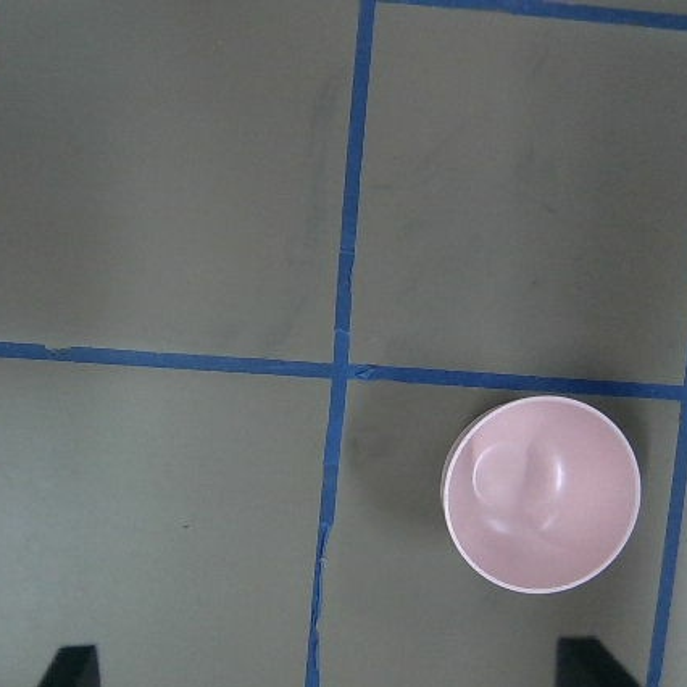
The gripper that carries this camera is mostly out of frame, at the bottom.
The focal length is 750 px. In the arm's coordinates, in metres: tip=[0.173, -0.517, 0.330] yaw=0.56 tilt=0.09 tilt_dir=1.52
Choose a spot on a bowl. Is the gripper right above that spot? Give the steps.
Bowl: pixel (542, 476)
Going straight down, the gripper lands at: (264, 465)
Error right in the picture: about 0.183 m
Error up in the picture: about -0.012 m
Picture right, in the arm's axes = (cos(yaw), sin(yaw)) = (cos(0.56), sin(0.56)) = (0.847, 0.531)
Picture up, in the arm's axes = (-sin(yaw), cos(yaw)) = (-0.531, 0.847)
Move = error right * picture right + error up * picture up = 0.183 * (0.847, 0.531) + (-0.012) * (-0.531, 0.847) = (0.161, 0.087) m
Target = tip + move = (0.173, -0.517) + (0.161, 0.087) = (0.334, -0.430) m
Length of the move = sqrt(0.161^2 + 0.087^2) = 0.183 m
Lined up (within 0.02 m)? 0.183 >= 0.02, so no
